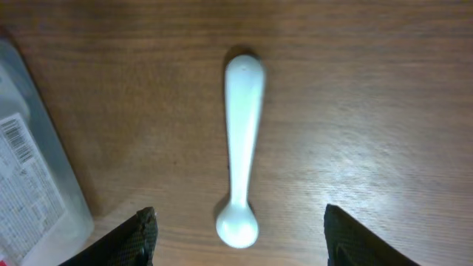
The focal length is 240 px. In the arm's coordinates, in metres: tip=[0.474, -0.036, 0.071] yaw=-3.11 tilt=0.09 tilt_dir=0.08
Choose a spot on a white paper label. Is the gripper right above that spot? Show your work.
White paper label: pixel (32, 206)
Where the gripper would land: (244, 143)
Error right in the picture ≈ -0.129 m
Error up in the picture ≈ -0.034 m
Picture right, in the arm's axes = (cos(yaw), sin(yaw)) = (cos(-3.11), sin(-3.11)) = (-1.000, -0.032)
Picture up, in the arm's axes = (-sin(yaw), cos(yaw)) = (0.032, -1.000)
Move = error right × picture right + error up × picture up = -0.129 × (-1.000, -0.032) + (-0.034) × (0.032, -1.000) = (0.128, 0.038) m
Target = tip + move = (0.474, -0.036) + (0.128, 0.038) = (0.602, 0.002) m
Length of the move = √(0.128² + 0.038²) = 0.134 m
Lined up (within 0.02 m)? 0.134 ≥ 0.02, so no
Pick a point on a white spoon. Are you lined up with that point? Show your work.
White spoon: pixel (237, 224)
Where the gripper would land: (244, 143)
Error right in the picture ≈ -0.004 m
Error up in the picture ≈ -0.074 m
Picture right, in the arm's axes = (cos(yaw), sin(yaw)) = (cos(-3.11), sin(-3.11)) = (-1.000, -0.032)
Picture up, in the arm's axes = (-sin(yaw), cos(yaw)) = (0.032, -1.000)
Move = error right × picture right + error up × picture up = -0.004 × (-1.000, -0.032) + (-0.074) × (0.032, -1.000) = (0.002, 0.074) m
Target = tip + move = (0.474, -0.036) + (0.002, 0.074) = (0.476, 0.038) m
Length of the move = √(0.002² + 0.074²) = 0.074 m
Lined up (within 0.02 m)? 0.074 ≥ 0.02, so no
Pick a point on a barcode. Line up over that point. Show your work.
Barcode: pixel (12, 129)
Where the gripper would land: (244, 143)
Error right in the picture ≈ -0.135 m
Error up in the picture ≈ 0.013 m
Picture right, in the arm's axes = (cos(yaw), sin(yaw)) = (cos(-3.11), sin(-3.11)) = (-1.000, -0.032)
Picture up, in the arm's axes = (-sin(yaw), cos(yaw)) = (0.032, -1.000)
Move = error right × picture right + error up × picture up = -0.135 × (-1.000, -0.032) + 0.013 × (0.032, -1.000) = (0.135, -0.009) m
Target = tip + move = (0.474, -0.036) + (0.135, -0.009) = (0.609, -0.045) m
Length of the move = √(0.135² + (-0.009)²) = 0.135 m
Lined up already (within 0.02 m)? 0.135 ≥ 0.02, so no
